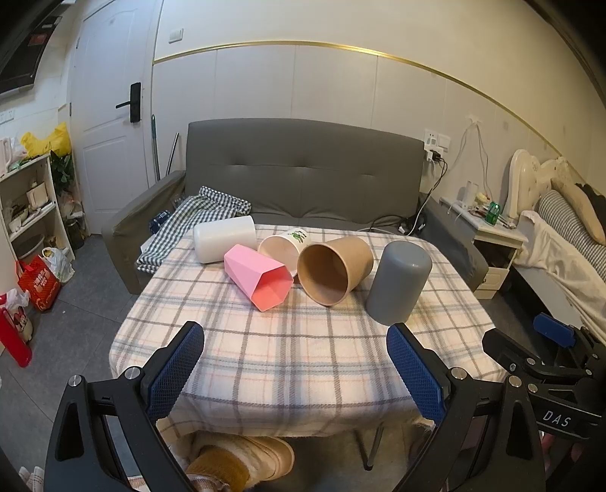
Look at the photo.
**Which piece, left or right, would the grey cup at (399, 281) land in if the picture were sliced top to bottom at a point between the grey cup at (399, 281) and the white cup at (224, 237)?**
Right

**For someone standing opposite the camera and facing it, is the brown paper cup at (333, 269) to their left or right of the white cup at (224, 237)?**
Left

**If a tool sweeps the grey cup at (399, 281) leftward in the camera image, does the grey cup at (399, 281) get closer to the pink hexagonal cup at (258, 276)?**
Yes

